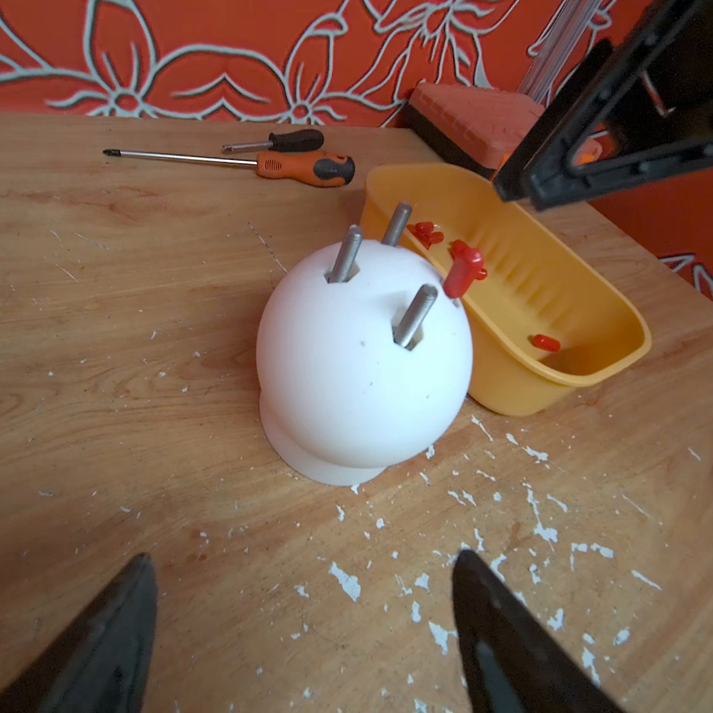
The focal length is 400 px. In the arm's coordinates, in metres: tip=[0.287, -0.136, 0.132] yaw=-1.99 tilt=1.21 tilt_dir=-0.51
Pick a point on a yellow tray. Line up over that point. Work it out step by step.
Yellow tray: pixel (542, 293)
Spot straight below the gripper: (241, 646)
Offset right in the picture ≈ 0.263 m
Offset up in the picture ≈ 0.266 m
Picture right, in the arm's axes = (cos(yaw), sin(yaw)) = (cos(-1.99), sin(-1.99)) = (-0.407, -0.913)
Picture up, in the arm's axes = (-sin(yaw), cos(yaw)) = (0.913, -0.407)
Move = offset right × picture right + offset up × picture up = 0.263 × (-0.407, -0.913) + 0.266 × (0.913, -0.407) = (0.136, -0.348) m
Goal = tip + move = (0.287, -0.136) + (0.136, -0.348) = (0.423, -0.484) m
Length of the move = √(0.136² + (-0.348)²) = 0.374 m
Lined up before moving (within 0.02 m)? 0.374 ≥ 0.02, so no
